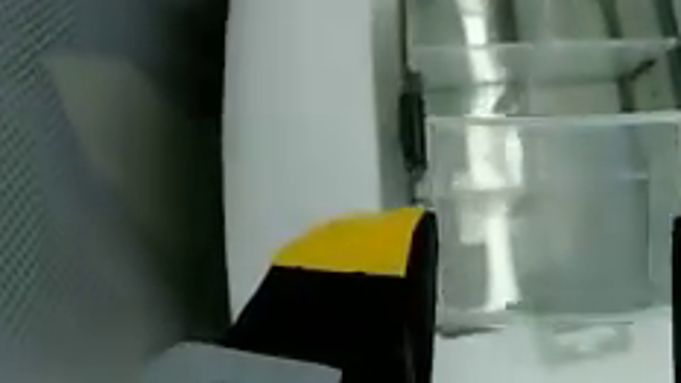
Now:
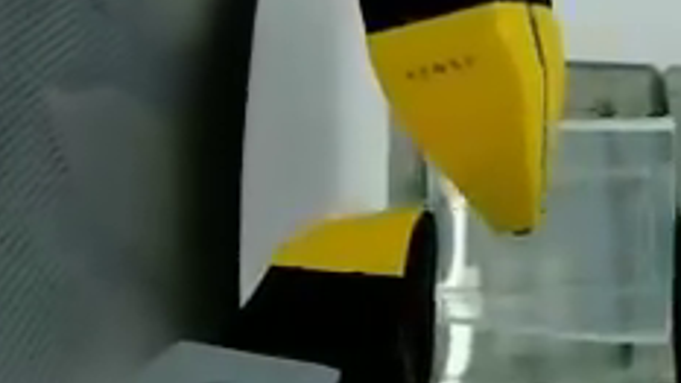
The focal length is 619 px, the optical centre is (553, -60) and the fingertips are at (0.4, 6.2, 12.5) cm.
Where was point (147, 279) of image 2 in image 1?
[132, 226]
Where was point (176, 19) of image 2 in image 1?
out of view
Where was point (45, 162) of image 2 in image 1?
[21, 90]
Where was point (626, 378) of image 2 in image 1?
[646, 289]
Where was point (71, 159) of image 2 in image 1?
[46, 85]
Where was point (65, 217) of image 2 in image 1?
[39, 147]
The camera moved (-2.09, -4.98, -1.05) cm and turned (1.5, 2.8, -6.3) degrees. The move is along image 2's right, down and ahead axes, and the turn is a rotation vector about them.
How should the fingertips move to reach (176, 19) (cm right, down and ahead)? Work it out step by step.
In image 1: out of view, so can't triangulate
Depth by eye: about 24.9 cm
Right of the camera: about -17.6 cm
Down from the camera: about 3.7 cm
From the fingertips = (right, down, depth) - fingertips = (-17.6, 3.7, 24.9) - (0.4, 6.2, 12.5) = (-18.0, -2.5, 12.4) cm
Between the fingers? no
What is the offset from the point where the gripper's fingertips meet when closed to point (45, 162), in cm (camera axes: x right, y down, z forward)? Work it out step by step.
In image 1: (21, 90)
Lens distortion: too large to triangulate
Depth by eye: about 15.7 cm
Right of the camera: about -18.5 cm
Down from the camera: about 8.1 cm
From the fingertips = (right, down, depth) - fingertips = (-18.5, 8.1, 15.7) - (0.4, 6.2, 12.5) = (-18.9, 1.9, 3.2) cm
Between the fingers? no
